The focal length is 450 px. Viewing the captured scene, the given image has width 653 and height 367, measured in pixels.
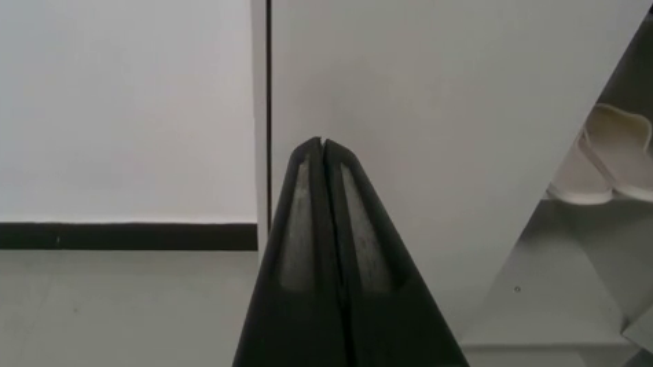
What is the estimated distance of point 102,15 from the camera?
0.509 meters

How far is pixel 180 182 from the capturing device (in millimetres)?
697

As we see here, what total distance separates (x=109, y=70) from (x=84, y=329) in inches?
15.95

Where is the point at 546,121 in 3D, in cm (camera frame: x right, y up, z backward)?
(15.6, 4.5, -33.9)

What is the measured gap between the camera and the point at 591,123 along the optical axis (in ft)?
1.799

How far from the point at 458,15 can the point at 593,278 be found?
546 mm

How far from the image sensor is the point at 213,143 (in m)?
0.651

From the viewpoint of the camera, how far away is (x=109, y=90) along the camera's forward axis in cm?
57.6

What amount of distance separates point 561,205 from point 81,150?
0.743 metres

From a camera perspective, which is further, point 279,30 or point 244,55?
point 244,55

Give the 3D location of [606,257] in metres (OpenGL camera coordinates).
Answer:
(0.381, -0.101, -0.661)

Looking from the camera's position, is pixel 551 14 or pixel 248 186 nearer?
pixel 551 14

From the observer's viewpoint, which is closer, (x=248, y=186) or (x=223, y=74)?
(x=223, y=74)

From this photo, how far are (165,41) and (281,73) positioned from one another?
0.325 m

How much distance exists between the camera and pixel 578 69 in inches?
12.20

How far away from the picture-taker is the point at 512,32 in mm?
284

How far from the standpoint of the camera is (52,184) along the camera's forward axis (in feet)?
2.226
